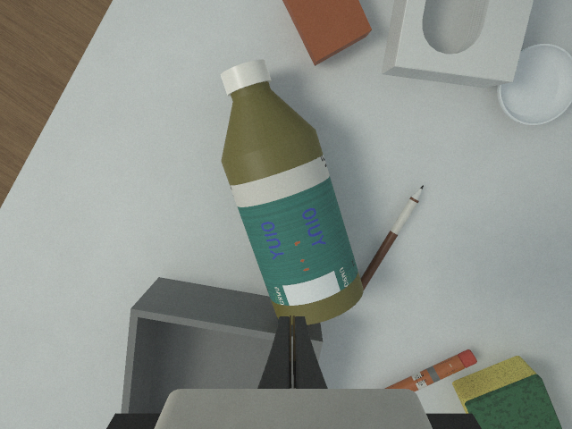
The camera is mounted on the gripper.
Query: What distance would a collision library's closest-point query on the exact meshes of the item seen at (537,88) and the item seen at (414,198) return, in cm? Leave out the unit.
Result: 7.3
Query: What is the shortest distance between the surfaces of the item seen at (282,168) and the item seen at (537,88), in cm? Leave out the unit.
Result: 13.0
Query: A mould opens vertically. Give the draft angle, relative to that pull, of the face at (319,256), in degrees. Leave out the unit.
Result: 70
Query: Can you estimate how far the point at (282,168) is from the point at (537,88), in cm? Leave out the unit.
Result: 19.7
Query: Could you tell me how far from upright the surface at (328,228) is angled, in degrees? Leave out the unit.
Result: 48
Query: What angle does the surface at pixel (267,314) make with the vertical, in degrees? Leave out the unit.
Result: 0
